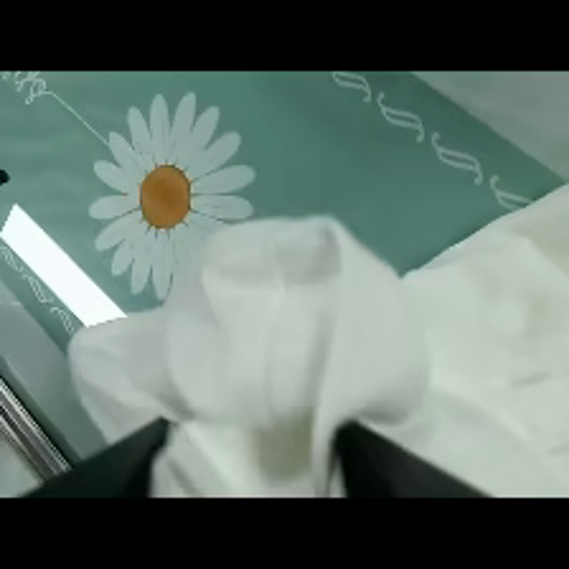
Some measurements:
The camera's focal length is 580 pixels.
The spot at pixel (308, 107) sits 322 mm from the camera.
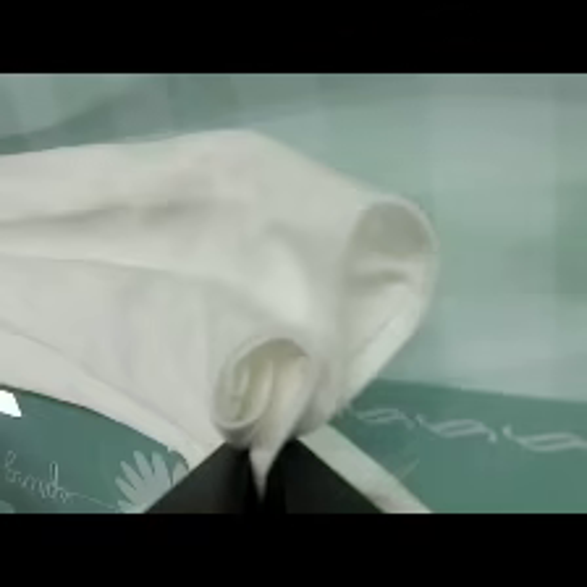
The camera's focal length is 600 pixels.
The spot at pixel (567, 347) sits 211 mm from the camera.
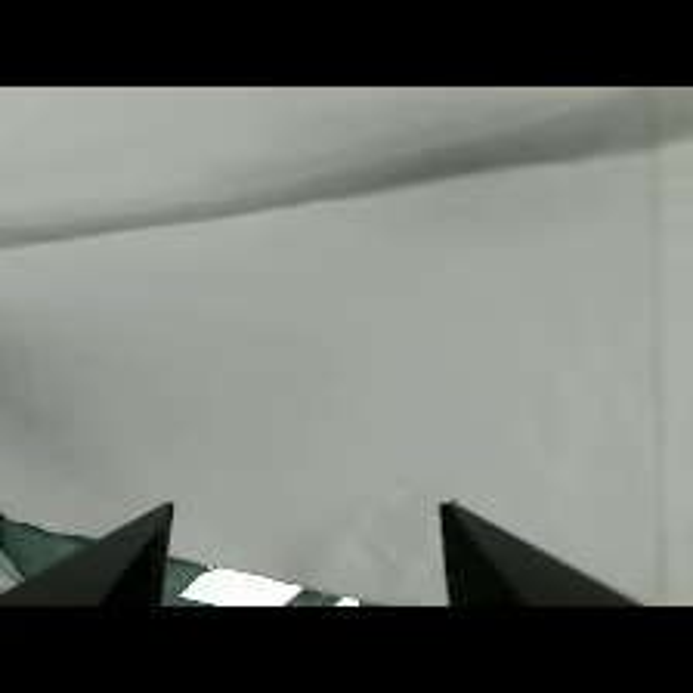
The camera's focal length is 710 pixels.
The spot at pixel (156, 162) sits 332 mm from the camera.
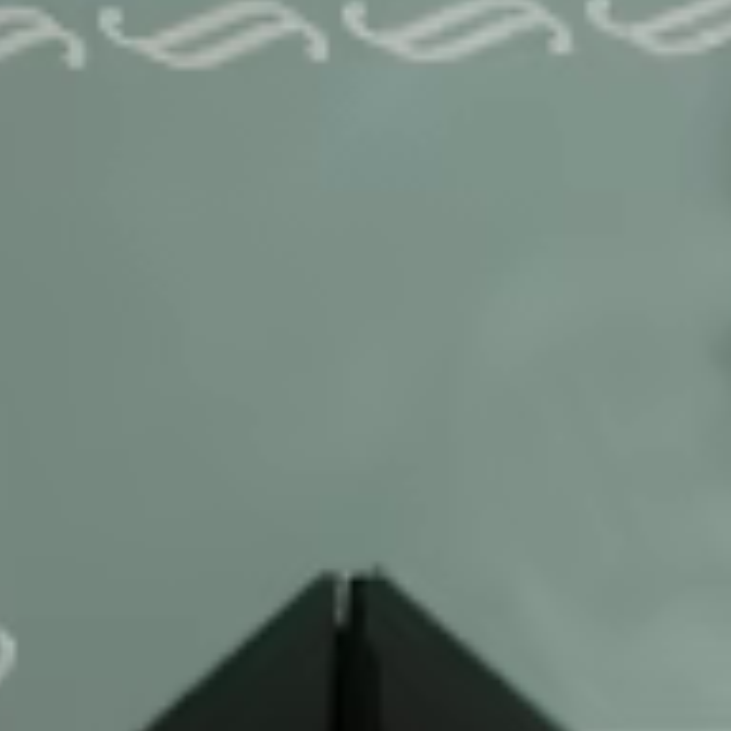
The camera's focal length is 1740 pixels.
The spot at pixel (217, 49) sits 266 mm from the camera.
